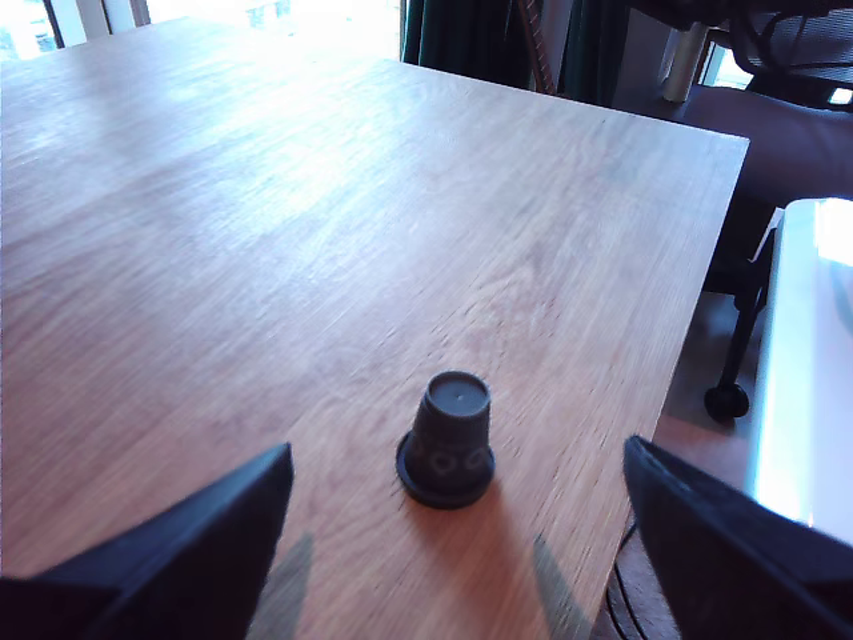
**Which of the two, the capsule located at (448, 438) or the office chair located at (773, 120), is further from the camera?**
The office chair is the farther one.

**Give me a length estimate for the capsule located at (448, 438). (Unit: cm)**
My estimate is 4.8 cm.

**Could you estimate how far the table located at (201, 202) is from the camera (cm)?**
Close to 37.1 cm.

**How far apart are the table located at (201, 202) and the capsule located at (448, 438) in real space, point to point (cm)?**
25.0 cm

